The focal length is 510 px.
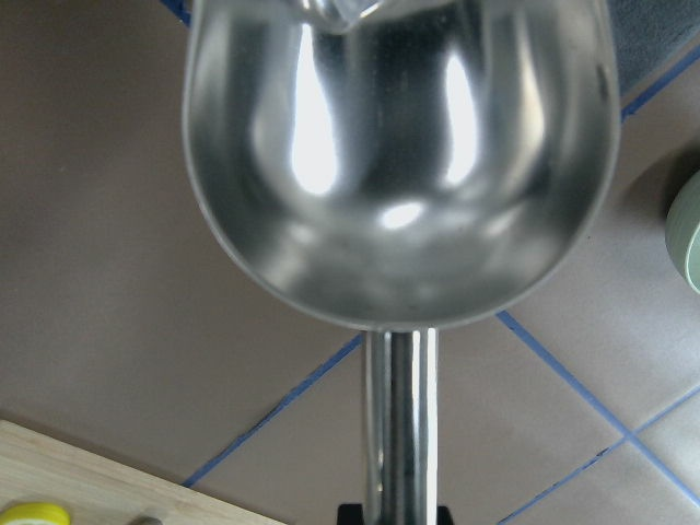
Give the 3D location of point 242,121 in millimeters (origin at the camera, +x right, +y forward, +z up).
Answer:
(-29, 135, 37)

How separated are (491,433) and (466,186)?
494 millimetres

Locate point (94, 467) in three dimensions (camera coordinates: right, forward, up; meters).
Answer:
(-0.223, 0.438, -0.180)

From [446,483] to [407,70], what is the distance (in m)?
0.57

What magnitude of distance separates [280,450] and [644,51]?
45.2cm

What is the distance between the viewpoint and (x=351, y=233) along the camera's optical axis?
0.427ft

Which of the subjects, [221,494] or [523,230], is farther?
[221,494]

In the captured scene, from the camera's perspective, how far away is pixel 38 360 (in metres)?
0.38

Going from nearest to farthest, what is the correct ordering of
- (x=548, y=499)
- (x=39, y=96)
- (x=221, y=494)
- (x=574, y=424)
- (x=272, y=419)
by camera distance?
(x=39, y=96), (x=272, y=419), (x=221, y=494), (x=574, y=424), (x=548, y=499)

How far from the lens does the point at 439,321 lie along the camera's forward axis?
120mm

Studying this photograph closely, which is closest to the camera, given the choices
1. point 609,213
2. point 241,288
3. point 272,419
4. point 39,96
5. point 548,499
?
point 39,96

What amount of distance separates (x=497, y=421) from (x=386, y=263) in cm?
48.2

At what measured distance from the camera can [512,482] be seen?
2.057 feet

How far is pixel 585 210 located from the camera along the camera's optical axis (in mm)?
144

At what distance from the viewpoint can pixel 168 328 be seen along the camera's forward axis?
39.4 cm

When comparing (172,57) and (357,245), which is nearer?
(357,245)

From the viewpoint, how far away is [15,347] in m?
0.37

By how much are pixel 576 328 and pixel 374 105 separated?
1.435ft

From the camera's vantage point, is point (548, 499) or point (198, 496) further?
point (548, 499)

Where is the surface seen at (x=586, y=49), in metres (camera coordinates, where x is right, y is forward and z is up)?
(0.068, 0.145, 0.061)

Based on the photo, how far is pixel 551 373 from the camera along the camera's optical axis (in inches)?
20.75

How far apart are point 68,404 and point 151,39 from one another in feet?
0.98

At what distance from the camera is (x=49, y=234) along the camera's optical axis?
1.094ft
